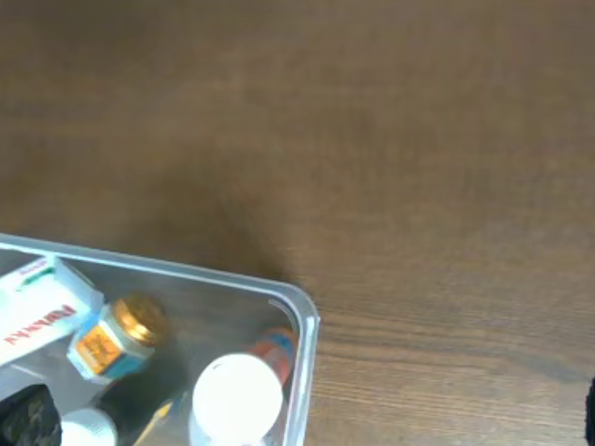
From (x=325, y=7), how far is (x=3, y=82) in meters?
0.245

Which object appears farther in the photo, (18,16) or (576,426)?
(18,16)

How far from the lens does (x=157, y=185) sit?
361mm

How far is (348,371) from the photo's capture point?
33.4 centimetres

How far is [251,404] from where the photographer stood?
0.199 m

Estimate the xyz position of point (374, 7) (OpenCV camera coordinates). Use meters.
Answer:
(0.054, -0.150, 0.355)

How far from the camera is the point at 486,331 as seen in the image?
326 mm

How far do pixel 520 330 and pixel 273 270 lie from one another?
0.536 feet

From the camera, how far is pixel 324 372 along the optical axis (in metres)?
0.335

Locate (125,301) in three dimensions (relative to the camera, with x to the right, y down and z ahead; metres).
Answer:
(-0.107, 0.049, 0.317)

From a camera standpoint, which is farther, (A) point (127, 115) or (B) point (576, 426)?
(A) point (127, 115)

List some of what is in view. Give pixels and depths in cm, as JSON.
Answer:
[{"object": "box", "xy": [0, 320], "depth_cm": 31.2}, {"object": "jar", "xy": [117, 336], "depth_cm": 30.9}]

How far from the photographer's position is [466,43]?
0.345 metres

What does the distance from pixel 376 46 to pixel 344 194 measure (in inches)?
4.14

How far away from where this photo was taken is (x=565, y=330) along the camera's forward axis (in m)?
0.320

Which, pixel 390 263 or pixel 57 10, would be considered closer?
pixel 390 263

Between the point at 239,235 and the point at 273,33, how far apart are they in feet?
0.474

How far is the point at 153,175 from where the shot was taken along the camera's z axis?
14.25 inches
